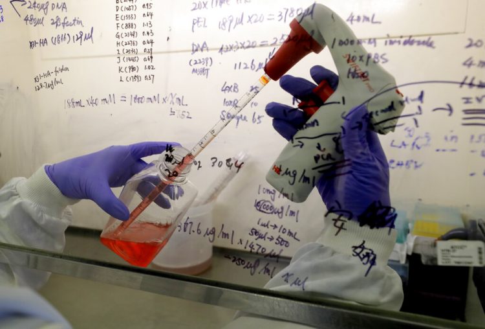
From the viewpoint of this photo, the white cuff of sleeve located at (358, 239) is 33.9cm away.
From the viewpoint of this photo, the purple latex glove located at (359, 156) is 33.2cm away.
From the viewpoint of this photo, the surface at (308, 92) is 36.9cm away.
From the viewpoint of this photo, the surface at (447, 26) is 36.1cm away.
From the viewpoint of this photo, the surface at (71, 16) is 49.2cm away.
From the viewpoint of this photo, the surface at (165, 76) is 48.0cm away.
